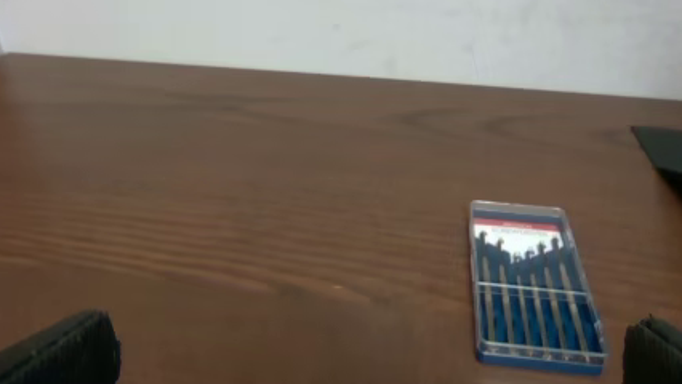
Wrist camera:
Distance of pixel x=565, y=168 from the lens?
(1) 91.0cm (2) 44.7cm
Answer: (2) 44.7cm
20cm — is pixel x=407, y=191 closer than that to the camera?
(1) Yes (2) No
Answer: (2) No
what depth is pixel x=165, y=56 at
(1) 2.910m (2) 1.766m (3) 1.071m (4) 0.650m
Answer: (4) 0.650m
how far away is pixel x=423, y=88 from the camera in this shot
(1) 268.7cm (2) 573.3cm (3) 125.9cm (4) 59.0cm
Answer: (4) 59.0cm
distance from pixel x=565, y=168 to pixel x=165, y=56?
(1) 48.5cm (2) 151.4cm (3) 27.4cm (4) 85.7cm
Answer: (1) 48.5cm
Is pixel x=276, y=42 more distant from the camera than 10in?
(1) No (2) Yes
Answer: (2) Yes
